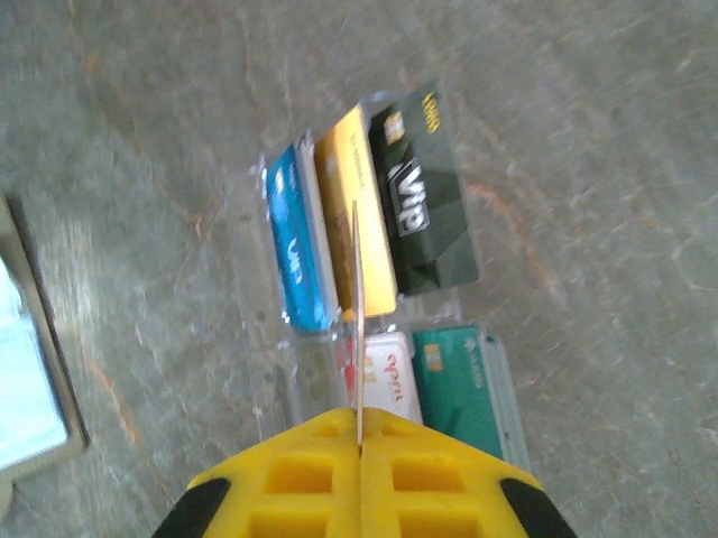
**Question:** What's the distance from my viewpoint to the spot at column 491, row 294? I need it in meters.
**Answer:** Roughly 0.28 m

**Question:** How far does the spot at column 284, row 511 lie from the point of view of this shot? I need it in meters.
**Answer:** Roughly 0.06 m

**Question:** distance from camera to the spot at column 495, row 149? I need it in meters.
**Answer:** Roughly 0.30 m

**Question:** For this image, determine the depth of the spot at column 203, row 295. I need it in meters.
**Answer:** Roughly 0.26 m

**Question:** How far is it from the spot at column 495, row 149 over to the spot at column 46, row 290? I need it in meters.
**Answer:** Roughly 0.29 m

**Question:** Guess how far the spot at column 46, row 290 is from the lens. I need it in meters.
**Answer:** Roughly 0.26 m

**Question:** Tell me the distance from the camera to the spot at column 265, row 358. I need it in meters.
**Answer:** Roughly 0.26 m

